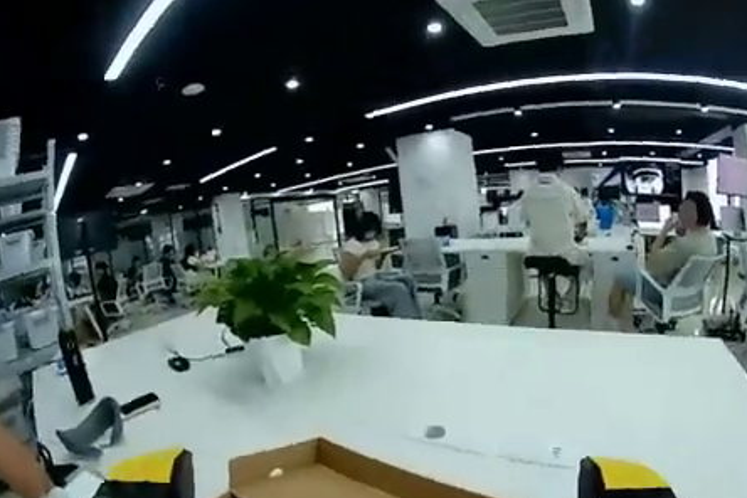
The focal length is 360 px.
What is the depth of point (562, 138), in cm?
436.1
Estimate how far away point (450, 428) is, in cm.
59.5
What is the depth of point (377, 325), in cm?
124.2
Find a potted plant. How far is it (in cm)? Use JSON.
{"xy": [270, 298], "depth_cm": 78.2}
